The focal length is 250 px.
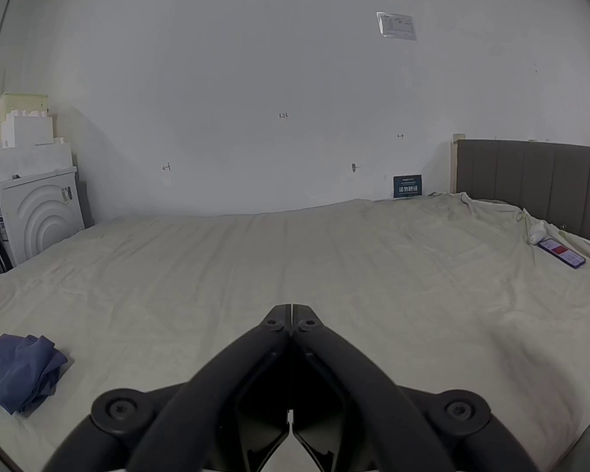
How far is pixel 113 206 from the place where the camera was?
3.999 ft

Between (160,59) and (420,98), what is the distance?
1436 millimetres

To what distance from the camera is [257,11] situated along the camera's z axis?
0.888 m

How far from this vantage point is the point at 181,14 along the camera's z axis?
85.7 cm

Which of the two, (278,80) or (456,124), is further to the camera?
(456,124)

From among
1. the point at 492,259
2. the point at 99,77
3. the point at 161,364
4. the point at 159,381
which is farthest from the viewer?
the point at 99,77

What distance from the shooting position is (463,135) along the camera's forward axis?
107.7 cm

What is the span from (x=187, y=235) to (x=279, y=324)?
0.894 metres

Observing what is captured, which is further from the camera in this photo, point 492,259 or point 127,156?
point 127,156

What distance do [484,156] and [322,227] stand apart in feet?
2.733

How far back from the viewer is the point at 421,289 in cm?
48.1

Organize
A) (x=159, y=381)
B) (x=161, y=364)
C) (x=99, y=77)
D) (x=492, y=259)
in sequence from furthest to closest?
(x=99, y=77) → (x=492, y=259) → (x=161, y=364) → (x=159, y=381)

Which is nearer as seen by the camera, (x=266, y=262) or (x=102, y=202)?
(x=266, y=262)

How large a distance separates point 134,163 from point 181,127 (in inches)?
13.87

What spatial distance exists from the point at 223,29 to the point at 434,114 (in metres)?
1.232

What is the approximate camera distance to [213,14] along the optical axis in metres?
0.878

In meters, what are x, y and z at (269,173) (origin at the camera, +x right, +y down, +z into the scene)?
(-0.126, -0.310, 1.196)

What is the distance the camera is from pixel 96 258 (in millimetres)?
673

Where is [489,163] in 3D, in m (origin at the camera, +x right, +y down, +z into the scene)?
(0.878, -0.287, 0.849)

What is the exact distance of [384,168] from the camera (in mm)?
1208

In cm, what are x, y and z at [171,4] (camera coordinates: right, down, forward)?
(-69.7, -125.2, 82.2)

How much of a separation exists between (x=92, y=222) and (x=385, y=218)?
167.1 centimetres

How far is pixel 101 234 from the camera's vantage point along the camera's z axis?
2.977 feet
